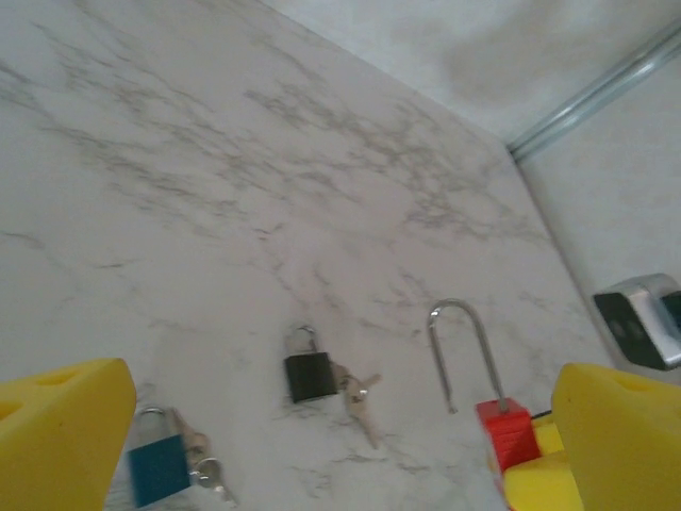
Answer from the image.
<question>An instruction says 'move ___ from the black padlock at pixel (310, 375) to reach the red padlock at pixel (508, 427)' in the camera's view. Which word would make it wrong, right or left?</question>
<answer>left</answer>
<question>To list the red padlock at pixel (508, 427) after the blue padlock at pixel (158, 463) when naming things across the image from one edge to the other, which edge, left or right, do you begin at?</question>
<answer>left</answer>
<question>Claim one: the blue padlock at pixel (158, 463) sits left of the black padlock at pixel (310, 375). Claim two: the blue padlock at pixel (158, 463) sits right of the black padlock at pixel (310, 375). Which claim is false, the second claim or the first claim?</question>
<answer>the second claim</answer>
